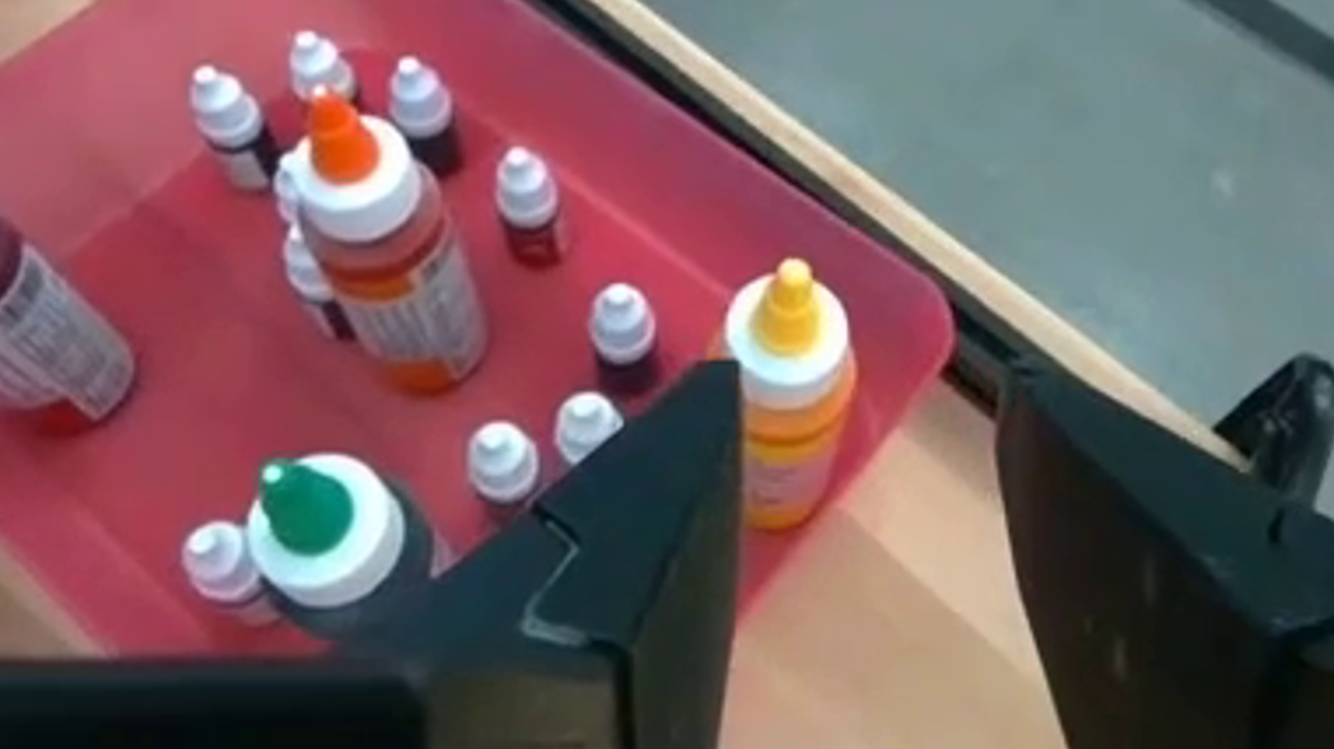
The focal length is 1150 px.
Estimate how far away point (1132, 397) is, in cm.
34.9
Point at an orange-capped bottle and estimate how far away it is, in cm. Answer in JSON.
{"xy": [376, 211], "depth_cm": 26.5}
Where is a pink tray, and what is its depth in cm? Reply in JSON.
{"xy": [64, 134], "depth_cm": 33.6}
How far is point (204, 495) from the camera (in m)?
0.320
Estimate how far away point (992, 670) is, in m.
0.309
